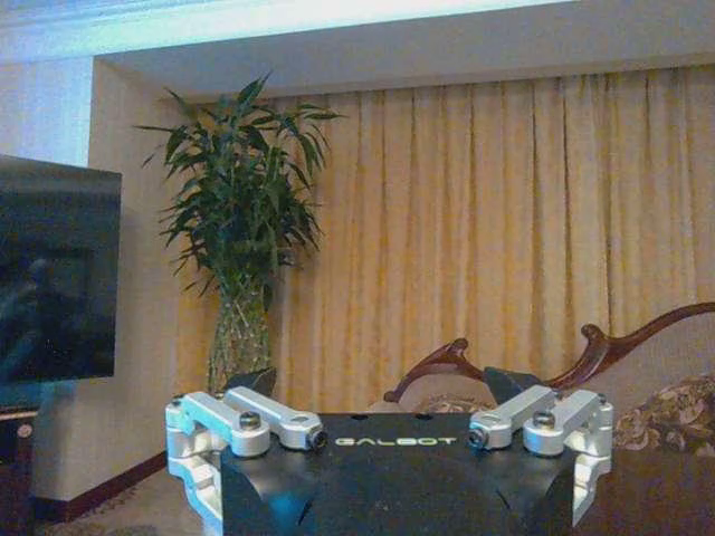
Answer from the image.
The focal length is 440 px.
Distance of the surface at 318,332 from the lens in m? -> 2.68m
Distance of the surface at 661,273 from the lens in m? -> 2.35m
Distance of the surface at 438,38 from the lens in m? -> 2.04m
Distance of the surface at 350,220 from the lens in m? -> 2.69m
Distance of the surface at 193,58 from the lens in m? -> 2.23m
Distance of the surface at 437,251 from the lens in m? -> 2.56m
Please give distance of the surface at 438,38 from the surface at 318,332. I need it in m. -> 1.71m
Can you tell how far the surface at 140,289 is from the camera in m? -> 2.55m
